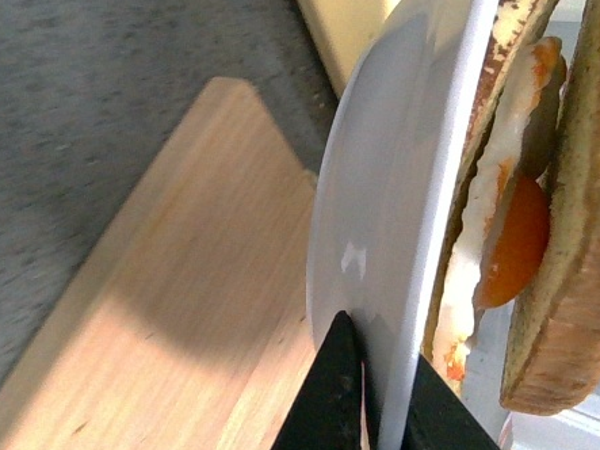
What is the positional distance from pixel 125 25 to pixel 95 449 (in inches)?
4.88

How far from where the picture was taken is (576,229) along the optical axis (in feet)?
0.275

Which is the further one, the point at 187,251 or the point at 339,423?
the point at 187,251

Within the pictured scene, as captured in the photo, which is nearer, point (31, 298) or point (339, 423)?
point (339, 423)

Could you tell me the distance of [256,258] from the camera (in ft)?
0.682

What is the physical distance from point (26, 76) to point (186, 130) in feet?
0.174

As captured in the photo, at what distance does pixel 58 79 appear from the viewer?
0.141 m

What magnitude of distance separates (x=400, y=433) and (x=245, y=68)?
158 millimetres

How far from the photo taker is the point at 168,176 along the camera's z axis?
170 mm

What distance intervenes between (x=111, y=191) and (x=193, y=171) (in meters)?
0.026

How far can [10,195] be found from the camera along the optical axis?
0.446 feet

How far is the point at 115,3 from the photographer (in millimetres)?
152

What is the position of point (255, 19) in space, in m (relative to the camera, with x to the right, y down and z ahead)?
(-0.016, -0.076, 0.201)

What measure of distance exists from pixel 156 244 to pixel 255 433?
0.114 m

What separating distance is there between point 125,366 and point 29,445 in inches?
1.26

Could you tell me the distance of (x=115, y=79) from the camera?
0.510ft

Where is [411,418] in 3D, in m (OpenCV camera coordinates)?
(0.015, 0.026, 0.073)

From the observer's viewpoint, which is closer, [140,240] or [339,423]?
[339,423]

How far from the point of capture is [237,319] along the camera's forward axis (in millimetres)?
205

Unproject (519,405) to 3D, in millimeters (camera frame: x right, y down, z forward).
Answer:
(54, 44, 130)

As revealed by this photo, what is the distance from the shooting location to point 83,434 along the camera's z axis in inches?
6.07

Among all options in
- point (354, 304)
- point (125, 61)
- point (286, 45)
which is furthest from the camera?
point (286, 45)

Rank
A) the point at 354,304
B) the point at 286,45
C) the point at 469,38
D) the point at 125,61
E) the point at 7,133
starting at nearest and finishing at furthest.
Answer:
the point at 469,38 → the point at 354,304 → the point at 7,133 → the point at 125,61 → the point at 286,45
